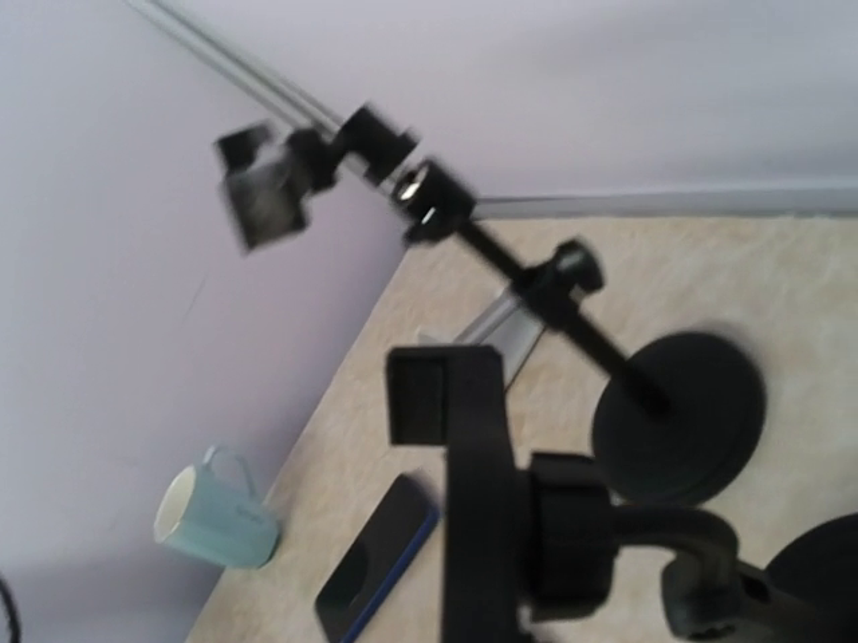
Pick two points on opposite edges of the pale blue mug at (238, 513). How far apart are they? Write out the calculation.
Real size ≈ 12.4 cm
Edge pixels: (169, 486), (279, 529)
Apparent size = sqrt((279 - 169)^2 + (529 - 486)^2) = 118 px
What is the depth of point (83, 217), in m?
0.678
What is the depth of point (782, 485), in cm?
31.7
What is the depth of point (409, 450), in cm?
59.2
